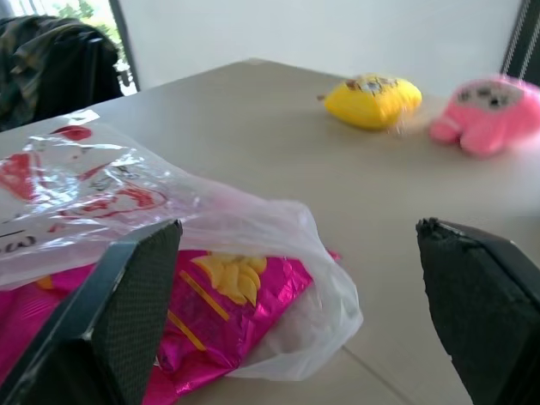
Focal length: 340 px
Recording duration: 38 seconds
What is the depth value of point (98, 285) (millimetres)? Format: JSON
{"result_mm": 63}
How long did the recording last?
The recording lasted 38 seconds.
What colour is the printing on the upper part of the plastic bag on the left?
The upper part of the bag has red printing on it.
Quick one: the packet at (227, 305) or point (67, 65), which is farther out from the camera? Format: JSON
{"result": "point (67, 65)"}
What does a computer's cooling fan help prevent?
It helps prevent the computer's parts from overheating.
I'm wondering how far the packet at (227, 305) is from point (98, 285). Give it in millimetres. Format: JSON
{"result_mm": 120}
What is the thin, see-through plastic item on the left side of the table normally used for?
Carrying or holding items
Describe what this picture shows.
Two dark gripper fingers reach over a pale tabletop holding a plastic bag with shiny magenta packaging inside, with a yellow item and a pink plush-looking item farther back.
